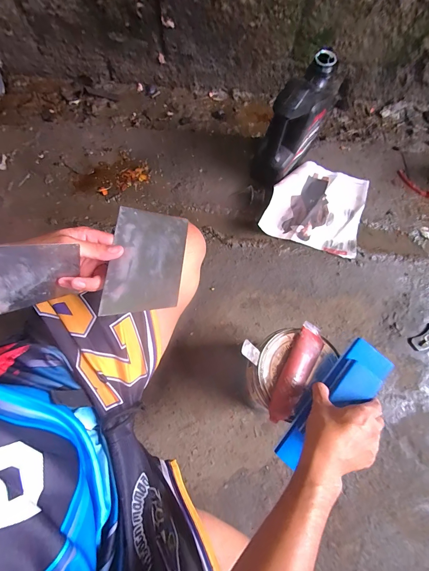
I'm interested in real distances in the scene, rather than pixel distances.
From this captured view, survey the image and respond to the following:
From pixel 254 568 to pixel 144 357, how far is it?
0.281 meters

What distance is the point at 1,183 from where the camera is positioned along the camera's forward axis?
83.5 cm

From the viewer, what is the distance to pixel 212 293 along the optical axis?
750mm

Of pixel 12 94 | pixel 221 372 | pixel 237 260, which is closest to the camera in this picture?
pixel 221 372

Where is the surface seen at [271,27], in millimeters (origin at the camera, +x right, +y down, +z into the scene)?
(163, -739, 801)

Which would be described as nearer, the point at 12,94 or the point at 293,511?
the point at 293,511

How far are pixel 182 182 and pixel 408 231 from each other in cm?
67.1

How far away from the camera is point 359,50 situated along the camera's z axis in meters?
0.842

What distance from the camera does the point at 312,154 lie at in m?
0.865

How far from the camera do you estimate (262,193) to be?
2.626 ft

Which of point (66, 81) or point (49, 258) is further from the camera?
point (66, 81)

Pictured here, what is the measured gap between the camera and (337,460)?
1.101 ft

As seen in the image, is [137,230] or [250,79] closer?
[137,230]

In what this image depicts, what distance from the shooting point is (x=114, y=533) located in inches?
12.56

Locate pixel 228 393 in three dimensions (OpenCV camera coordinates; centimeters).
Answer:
(3.3, 26.1, 67.5)

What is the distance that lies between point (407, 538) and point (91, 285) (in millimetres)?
810

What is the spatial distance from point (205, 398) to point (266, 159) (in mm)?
644

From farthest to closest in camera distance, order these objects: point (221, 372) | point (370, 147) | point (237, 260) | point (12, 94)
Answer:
point (12, 94) > point (370, 147) > point (237, 260) > point (221, 372)

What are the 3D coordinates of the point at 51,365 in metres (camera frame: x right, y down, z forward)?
(-0.220, 0.108, 0.380)

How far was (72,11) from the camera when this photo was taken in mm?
790

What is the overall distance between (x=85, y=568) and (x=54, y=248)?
1.057ft

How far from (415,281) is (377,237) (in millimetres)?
157

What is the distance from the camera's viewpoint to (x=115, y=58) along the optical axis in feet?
2.945
